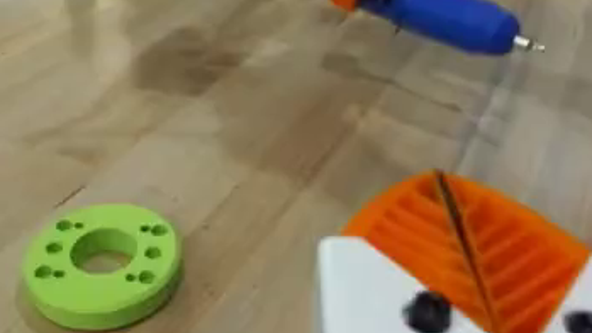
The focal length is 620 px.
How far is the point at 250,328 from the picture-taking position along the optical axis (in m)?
0.352

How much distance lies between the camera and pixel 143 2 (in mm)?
692

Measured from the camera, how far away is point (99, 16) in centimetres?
65.8

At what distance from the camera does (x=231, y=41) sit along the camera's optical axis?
63.1 centimetres

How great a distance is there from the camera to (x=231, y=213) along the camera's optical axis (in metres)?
0.427

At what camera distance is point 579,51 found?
2.193 feet

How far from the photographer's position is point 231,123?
51.4cm

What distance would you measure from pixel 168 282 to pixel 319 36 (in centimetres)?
37.6

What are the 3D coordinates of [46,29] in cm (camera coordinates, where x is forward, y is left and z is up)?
(62.6, 25.4, 13.9)

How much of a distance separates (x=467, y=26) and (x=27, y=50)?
0.406m

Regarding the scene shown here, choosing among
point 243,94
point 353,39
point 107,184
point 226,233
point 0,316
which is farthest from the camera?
point 353,39

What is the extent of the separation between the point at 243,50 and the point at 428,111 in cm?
19.6

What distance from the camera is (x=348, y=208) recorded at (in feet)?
1.449

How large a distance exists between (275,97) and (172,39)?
148 millimetres

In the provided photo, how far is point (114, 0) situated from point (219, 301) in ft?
1.474

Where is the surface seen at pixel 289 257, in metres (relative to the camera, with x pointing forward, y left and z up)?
(0.399, 0.004, -0.059)

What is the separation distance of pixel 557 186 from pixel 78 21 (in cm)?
48.9

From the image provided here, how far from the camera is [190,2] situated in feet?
2.297

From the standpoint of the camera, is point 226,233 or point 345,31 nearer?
point 226,233

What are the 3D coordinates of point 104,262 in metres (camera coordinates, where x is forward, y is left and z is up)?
(0.379, 0.118, -0.059)

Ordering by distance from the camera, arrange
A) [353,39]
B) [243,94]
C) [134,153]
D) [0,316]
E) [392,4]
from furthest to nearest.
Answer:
[353,39], [243,94], [392,4], [134,153], [0,316]

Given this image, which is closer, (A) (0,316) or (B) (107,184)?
(A) (0,316)
